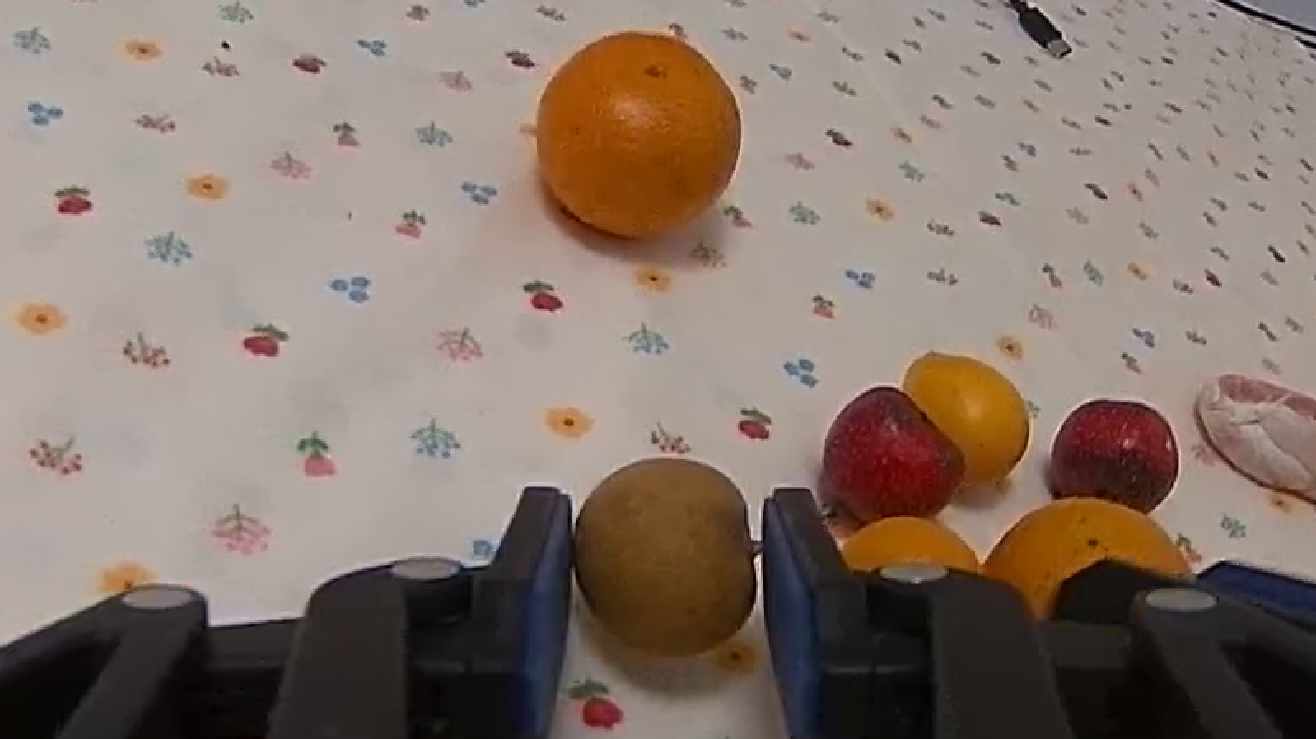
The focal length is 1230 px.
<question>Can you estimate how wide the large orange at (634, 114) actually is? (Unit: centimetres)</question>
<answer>4.1 centimetres</answer>
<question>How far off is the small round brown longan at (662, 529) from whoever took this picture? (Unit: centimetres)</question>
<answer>14.9 centimetres</answer>
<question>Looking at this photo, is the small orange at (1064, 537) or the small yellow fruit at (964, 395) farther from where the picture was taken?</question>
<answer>The small yellow fruit</answer>
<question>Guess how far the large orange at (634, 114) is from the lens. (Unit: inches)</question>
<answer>9.3 inches</answer>
